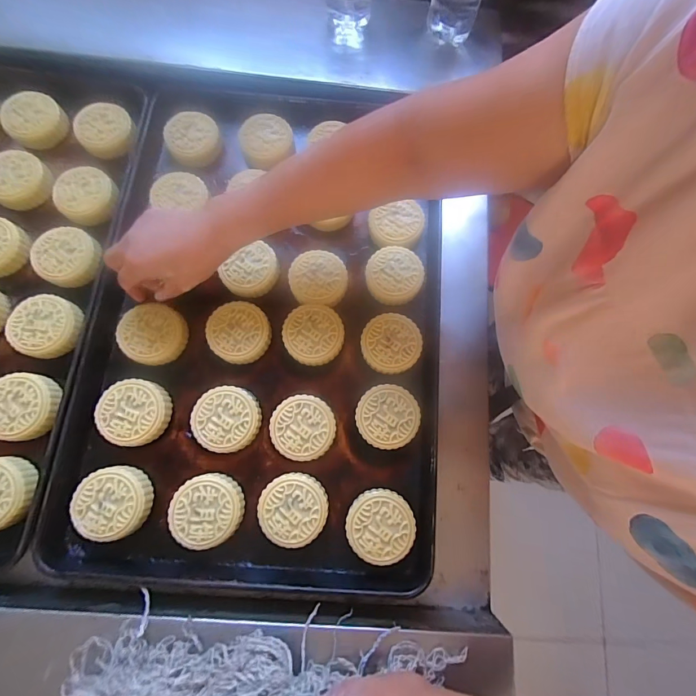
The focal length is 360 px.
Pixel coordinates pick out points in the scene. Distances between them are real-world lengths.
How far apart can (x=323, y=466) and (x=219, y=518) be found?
11.7cm

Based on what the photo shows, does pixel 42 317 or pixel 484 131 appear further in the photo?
pixel 42 317

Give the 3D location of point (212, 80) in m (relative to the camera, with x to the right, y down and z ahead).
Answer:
(-0.176, -0.354, 0.487)

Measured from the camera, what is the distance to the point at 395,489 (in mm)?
406

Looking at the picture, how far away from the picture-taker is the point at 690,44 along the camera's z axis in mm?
142

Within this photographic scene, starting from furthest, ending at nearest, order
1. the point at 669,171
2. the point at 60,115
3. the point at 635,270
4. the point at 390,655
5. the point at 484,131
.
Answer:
the point at 60,115 > the point at 390,655 > the point at 484,131 > the point at 635,270 > the point at 669,171

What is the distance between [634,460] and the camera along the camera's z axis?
22.5 cm

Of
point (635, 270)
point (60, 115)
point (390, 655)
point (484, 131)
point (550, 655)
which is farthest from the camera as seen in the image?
point (550, 655)

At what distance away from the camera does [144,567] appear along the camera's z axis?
1.254 ft

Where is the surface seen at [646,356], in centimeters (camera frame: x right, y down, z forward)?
(19.3, 0.5, 22.3)

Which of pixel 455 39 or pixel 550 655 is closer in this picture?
pixel 455 39

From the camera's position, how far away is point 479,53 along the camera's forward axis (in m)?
0.51

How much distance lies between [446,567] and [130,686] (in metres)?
0.31

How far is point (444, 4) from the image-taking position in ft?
1.59

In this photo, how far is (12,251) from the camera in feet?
1.50

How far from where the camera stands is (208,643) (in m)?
0.34

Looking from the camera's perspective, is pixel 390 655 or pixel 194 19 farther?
pixel 194 19

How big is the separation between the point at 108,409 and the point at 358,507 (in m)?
0.29

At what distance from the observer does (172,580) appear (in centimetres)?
36.8

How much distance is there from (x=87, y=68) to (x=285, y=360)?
18.62 inches

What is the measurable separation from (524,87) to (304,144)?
34.7 centimetres

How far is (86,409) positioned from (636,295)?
0.51m

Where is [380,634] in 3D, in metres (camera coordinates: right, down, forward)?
(0.033, 0.276, 0.351)
